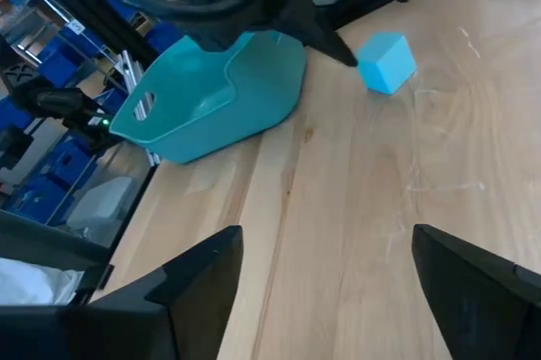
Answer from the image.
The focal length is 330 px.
If you had to nudge the light blue block at (386, 56) into the gripper's reach, which direction, right or left, in the camera frame would you nudge it? left
Turned upside down, would this picture show the light blue block at (386, 56) on the gripper's left? yes
